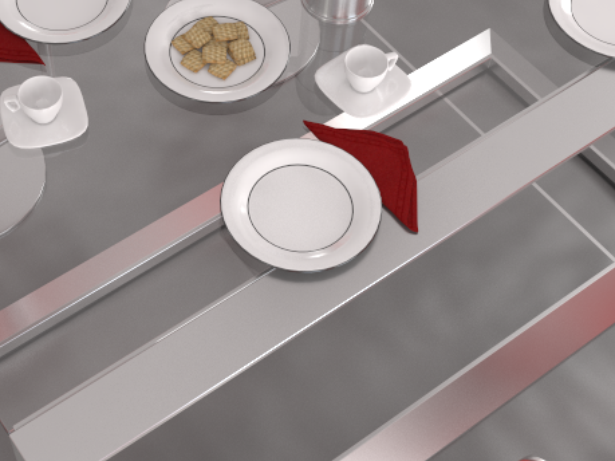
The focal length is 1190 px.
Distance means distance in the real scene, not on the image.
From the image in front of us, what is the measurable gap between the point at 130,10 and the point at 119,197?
0.35m

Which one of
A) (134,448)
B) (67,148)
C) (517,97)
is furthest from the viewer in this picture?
(134,448)

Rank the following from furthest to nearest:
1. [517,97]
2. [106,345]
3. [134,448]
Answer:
[134,448], [517,97], [106,345]

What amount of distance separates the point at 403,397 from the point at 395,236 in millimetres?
1042

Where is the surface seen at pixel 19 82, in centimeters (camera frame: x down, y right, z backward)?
(-21, -42, -169)

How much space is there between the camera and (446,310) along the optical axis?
2694mm

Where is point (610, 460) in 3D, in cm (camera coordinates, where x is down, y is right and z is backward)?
(47, 62, -253)

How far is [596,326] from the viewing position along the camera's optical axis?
268cm

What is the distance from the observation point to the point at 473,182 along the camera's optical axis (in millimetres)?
1647

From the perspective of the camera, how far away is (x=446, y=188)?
64.5 inches

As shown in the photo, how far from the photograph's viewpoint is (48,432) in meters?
1.40

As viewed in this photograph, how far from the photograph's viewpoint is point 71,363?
1454 millimetres

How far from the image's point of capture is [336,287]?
5.06 feet

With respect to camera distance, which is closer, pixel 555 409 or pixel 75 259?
pixel 75 259

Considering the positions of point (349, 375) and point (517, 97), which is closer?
point (517, 97)

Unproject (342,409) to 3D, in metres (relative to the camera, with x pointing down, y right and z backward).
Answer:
(0.37, 0.07, -2.54)

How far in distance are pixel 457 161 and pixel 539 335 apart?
1.06 metres

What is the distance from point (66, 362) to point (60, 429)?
0.29ft

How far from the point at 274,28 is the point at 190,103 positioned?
0.18 meters

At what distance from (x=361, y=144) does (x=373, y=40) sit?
0.65 ft

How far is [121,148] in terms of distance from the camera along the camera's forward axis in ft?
5.37

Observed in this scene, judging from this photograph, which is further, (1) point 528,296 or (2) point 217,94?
(1) point 528,296

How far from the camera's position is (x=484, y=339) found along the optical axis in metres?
2.66
